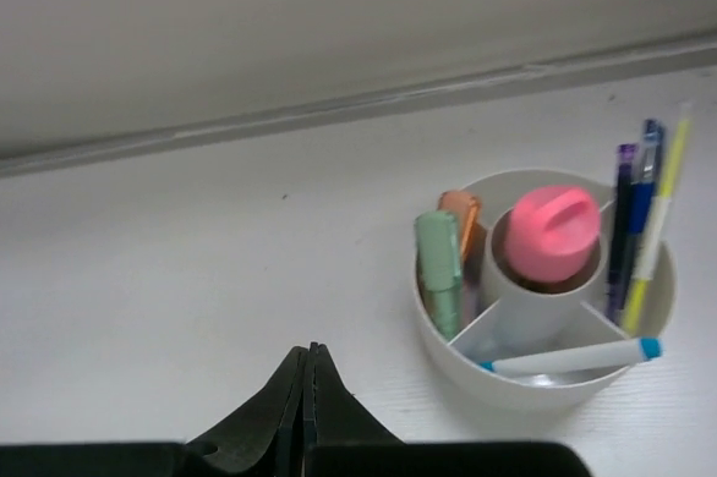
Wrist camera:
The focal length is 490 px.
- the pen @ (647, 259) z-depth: 27.5cm
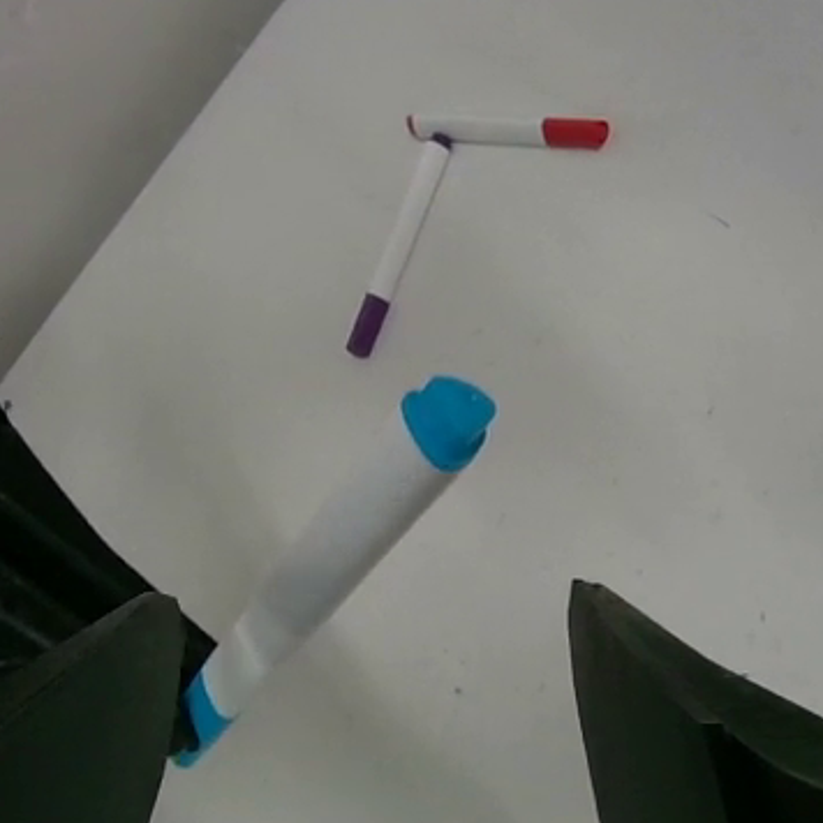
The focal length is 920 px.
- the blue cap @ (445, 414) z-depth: 11.5cm
